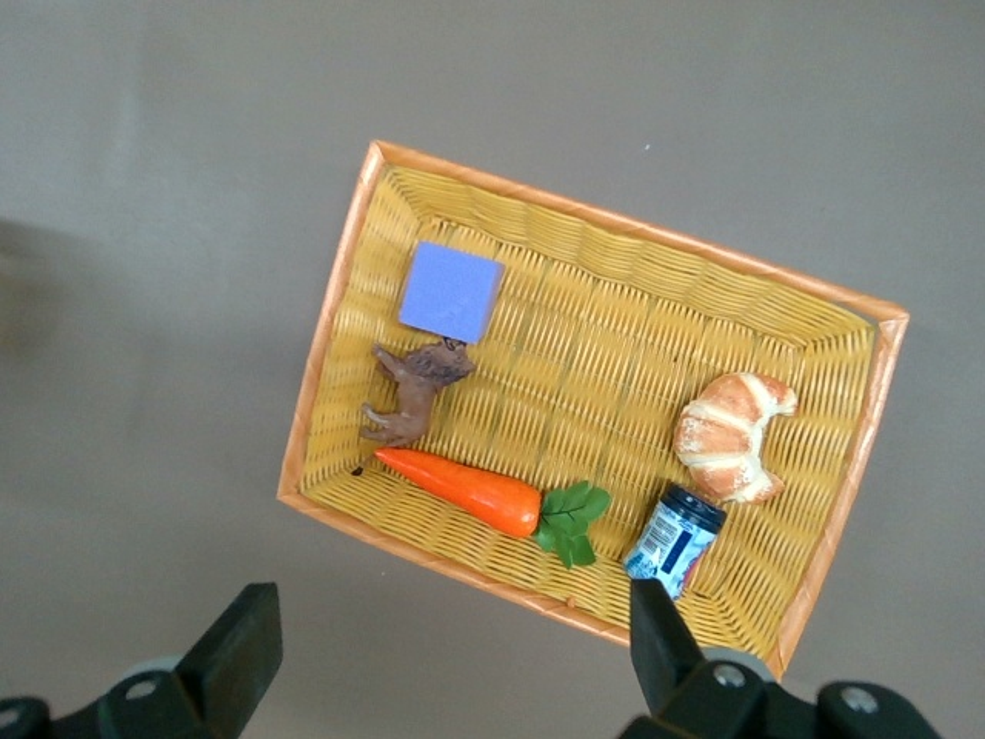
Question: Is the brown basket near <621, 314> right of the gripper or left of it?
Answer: right

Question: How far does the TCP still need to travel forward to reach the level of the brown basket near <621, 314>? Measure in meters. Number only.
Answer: 0.320

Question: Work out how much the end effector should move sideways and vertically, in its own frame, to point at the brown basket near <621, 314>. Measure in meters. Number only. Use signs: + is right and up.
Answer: [+0.113, +0.069]

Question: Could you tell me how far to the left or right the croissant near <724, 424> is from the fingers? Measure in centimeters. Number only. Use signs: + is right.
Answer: +17.7

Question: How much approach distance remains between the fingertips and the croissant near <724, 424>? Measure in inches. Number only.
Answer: 10.3

